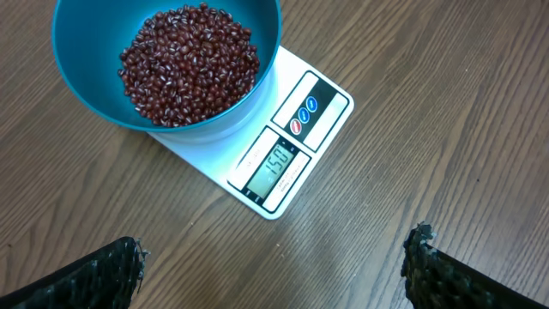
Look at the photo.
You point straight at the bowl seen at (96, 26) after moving 6 in to the left and 3 in up.
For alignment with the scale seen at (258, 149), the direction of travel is left.
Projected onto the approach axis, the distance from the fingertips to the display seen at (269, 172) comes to 6 in.
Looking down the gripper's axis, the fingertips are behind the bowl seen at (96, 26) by 7 in.
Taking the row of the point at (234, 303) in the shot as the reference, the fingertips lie above it.
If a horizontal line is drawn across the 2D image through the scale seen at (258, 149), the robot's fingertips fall below it.
